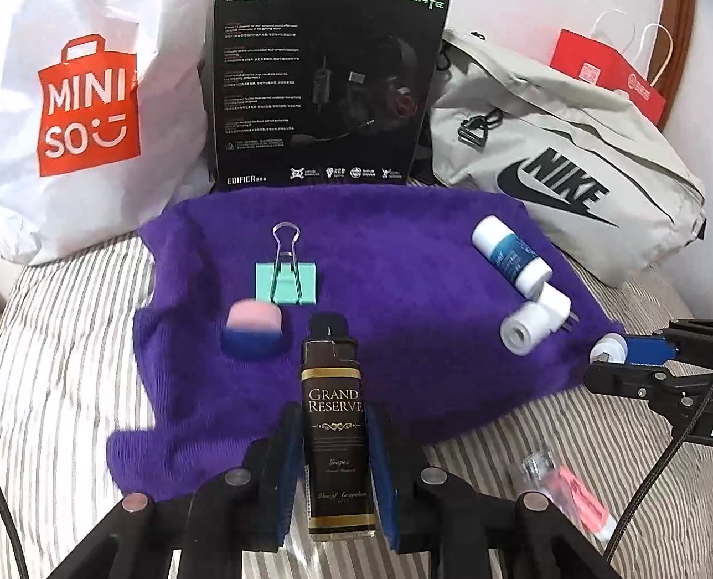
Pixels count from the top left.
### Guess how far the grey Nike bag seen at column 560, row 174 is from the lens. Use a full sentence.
The grey Nike bag seen at column 560, row 174 lies at roughly 11.7 inches from the camera.

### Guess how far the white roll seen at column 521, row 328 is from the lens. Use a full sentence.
The white roll seen at column 521, row 328 lies at roughly 8.7 inches from the camera.

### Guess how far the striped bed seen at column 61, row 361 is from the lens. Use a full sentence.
The striped bed seen at column 61, row 361 lies at roughly 6.7 inches from the camera.

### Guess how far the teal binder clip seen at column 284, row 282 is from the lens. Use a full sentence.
The teal binder clip seen at column 284, row 282 lies at roughly 8.9 inches from the camera.

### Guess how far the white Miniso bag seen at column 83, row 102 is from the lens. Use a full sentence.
The white Miniso bag seen at column 83, row 102 lies at roughly 5.8 inches from the camera.

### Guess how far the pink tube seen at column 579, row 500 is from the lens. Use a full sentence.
The pink tube seen at column 579, row 500 lies at roughly 5.9 inches from the camera.

